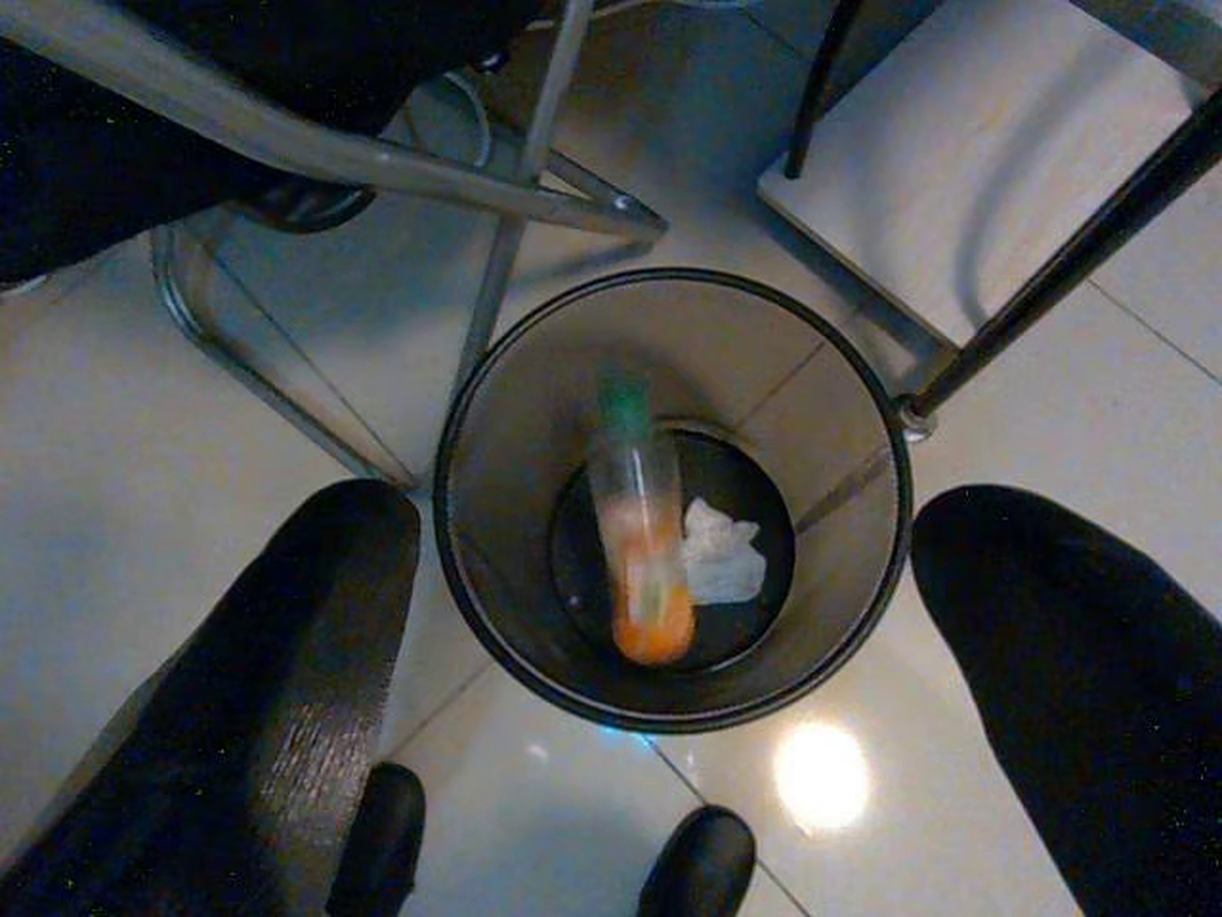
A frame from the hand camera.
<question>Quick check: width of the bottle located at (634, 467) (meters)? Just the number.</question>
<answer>0.061</answer>
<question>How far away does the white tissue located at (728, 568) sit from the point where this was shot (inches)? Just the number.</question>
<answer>23.4</answer>
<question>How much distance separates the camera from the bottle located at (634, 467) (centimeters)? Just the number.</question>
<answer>52.0</answer>
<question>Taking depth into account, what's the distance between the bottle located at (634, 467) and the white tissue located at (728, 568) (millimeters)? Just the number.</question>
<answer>131</answer>
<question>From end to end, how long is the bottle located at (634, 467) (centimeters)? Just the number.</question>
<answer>20.1</answer>
